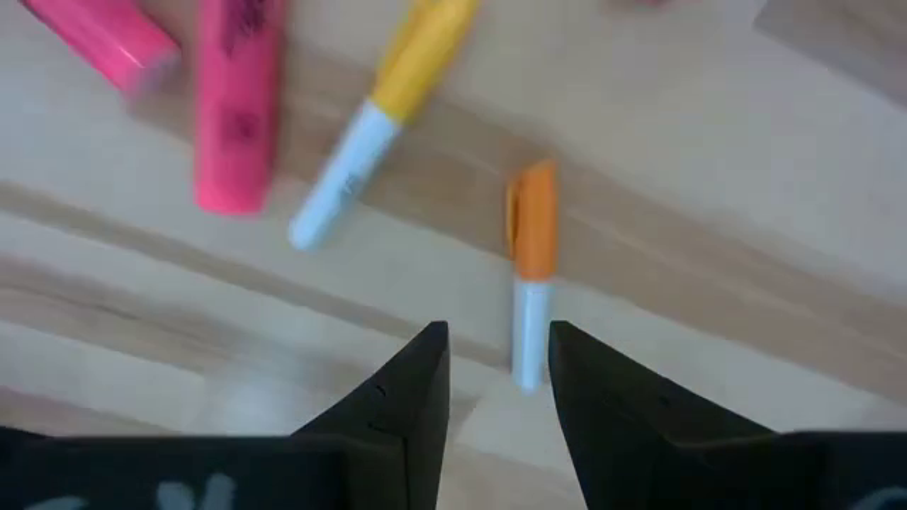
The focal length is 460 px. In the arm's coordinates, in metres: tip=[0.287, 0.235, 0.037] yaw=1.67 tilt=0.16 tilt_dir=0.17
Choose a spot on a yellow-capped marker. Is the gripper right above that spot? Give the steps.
Yellow-capped marker: at (435, 26)
Going straight down, the gripper lands at: (487, 250)
Offset right in the image ≈ -0.015 m
Offset up in the image ≈ 0.064 m
Image right, in the arm's axes = (cos(yaw), sin(yaw)) = (cos(1.67), sin(1.67)) = (-0.099, 0.995)
Image up, in the arm's axes = (-sin(yaw), cos(yaw)) = (-0.995, -0.099)
Move = offset right × image right + offset up × image up = -0.015 × (-0.099, 0.995) + 0.064 × (-0.995, -0.099) = (-0.062, -0.021) m
Goal = tip + move = (0.287, 0.235) + (-0.062, -0.021) = (0.225, 0.214) m
Distance to move = √((-0.062)² + (-0.021)²) = 0.065 m
Lined up (within 0.02 m)? 0.065 ≥ 0.02, so no
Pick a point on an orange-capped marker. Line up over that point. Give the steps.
Orange-capped marker: at (533, 186)
Going straight down, the gripper lands at: (487, 250)
Offset right in the image ≈ 0.012 m
Offset up in the image ≈ 0.023 m
Image right, in the arm's axes = (cos(yaw), sin(yaw)) = (cos(1.67), sin(1.67)) = (-0.099, 0.995)
Image up, in the arm's axes = (-sin(yaw), cos(yaw)) = (-0.995, -0.099)
Move = offset right × image right + offset up × image up = 0.012 × (-0.099, 0.995) + 0.023 × (-0.995, -0.099) = (-0.024, 0.010) m
Goal = tip + move = (0.287, 0.235) + (-0.024, 0.010) = (0.263, 0.245) m
Distance to move = √((-0.024)² + 0.010²) = 0.026 m
Lined up before moving (within 0.02 m)? 0.026 ≥ 0.02, so no
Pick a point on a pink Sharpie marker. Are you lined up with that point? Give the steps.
Pink Sharpie marker: at (241, 29)
Going straight down, the gripper lands at: (487, 250)
Offset right in the image ≈ -0.060 m
Offset up in the image ≈ 0.064 m
Image right, in the arm's axes = (cos(yaw), sin(yaw)) = (cos(1.67), sin(1.67)) = (-0.099, 0.995)
Image up, in the arm's axes = (-sin(yaw), cos(yaw)) = (-0.995, -0.099)
Move = offset right × image right + offset up × image up = -0.060 × (-0.099, 0.995) + 0.064 × (-0.995, -0.099) = (-0.058, -0.066) m
Goal = tip + move = (0.287, 0.235) + (-0.058, -0.066) = (0.229, 0.169) m
Distance to move = √((-0.058)² + (-0.066)²) = 0.088 m
Lined up (within 0.02 m)? 0.088 ≥ 0.02, so no
